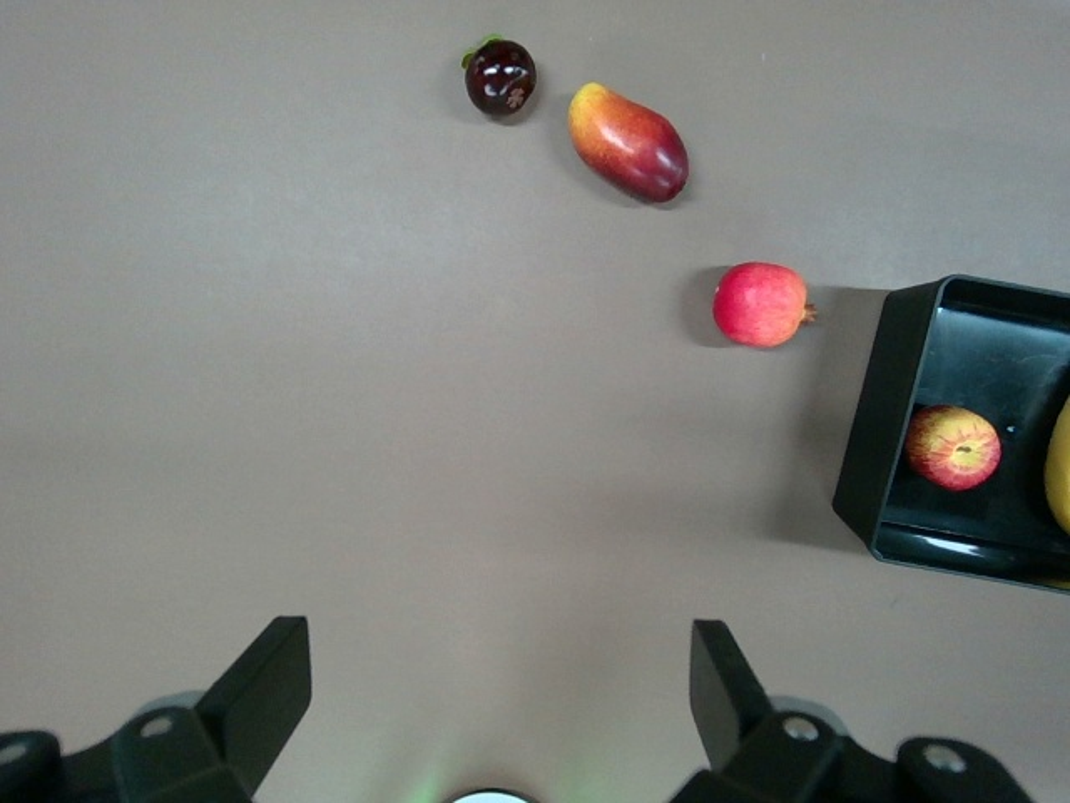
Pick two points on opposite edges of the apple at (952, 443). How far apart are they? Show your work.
Physical span ≈ 7.0 cm
Endpoints: (934, 481), (970, 410)
Span in the image = sqrt((970 - 934)^2 + (481 - 410)^2) = 80 px
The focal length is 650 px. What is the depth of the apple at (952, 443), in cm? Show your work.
Depth = focal length * physical span / span in the image = 650 * 7.0 / 80 = 56.9 cm
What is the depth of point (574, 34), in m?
0.58
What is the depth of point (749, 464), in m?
0.64
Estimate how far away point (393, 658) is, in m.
0.68
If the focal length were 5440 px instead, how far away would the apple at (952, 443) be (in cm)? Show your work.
Depth = focal length * physical span / span in the image = 5440 * 7.0 / 80 = 476.0 cm
